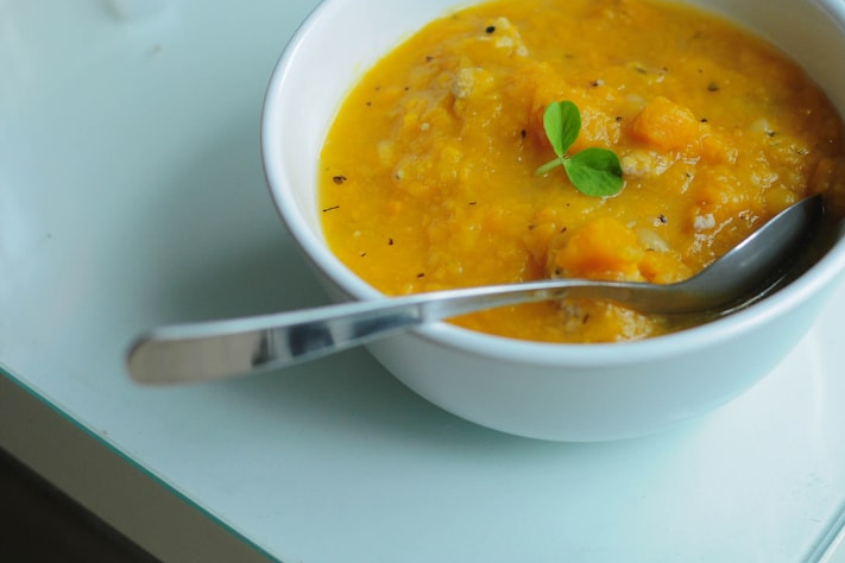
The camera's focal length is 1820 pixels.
nearer of the bowl rim at pixel [617, 348] and the pureed soup at pixel [628, 97]: bowl rim
the green herb leaf at pixel [585, 162] real width (metres): 0.017
the metal spoon at pixel [408, 310] depth (from camera) (metres): 0.385
